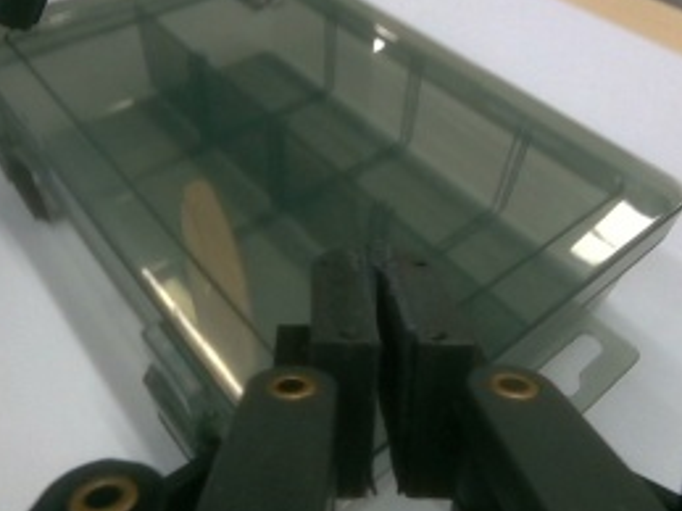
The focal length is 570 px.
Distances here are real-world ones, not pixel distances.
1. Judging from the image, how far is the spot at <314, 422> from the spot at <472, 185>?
My estimate is 167 mm.
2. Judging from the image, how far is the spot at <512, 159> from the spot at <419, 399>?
My estimate is 141 mm.
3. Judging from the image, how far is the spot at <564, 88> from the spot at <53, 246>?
My estimate is 232 mm.
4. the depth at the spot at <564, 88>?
Roughly 273 mm.
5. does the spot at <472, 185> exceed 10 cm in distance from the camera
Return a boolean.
true
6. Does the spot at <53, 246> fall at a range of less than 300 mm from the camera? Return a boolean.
true
